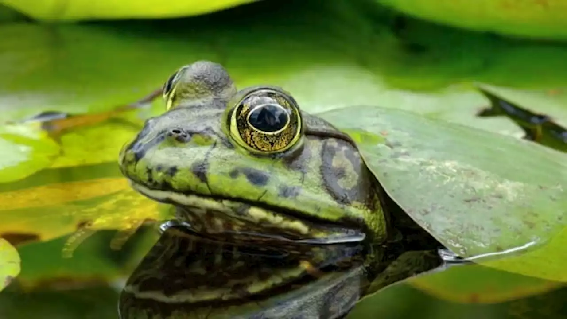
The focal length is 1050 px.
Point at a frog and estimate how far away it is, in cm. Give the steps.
Pixel: (263, 181)
Opposite edges: (139, 133), (440, 247)
Apparent span = sqrt((440 - 139)^2 + (247 - 133)^2) = 322 px
Physical span ≈ 5.9 cm
Distance from the camera = focal length * physical span / apparent span = 1050 * 5.9 / 322 = 19.2 cm
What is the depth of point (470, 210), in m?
0.192
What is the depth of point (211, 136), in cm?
18.9
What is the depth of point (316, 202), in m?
0.192
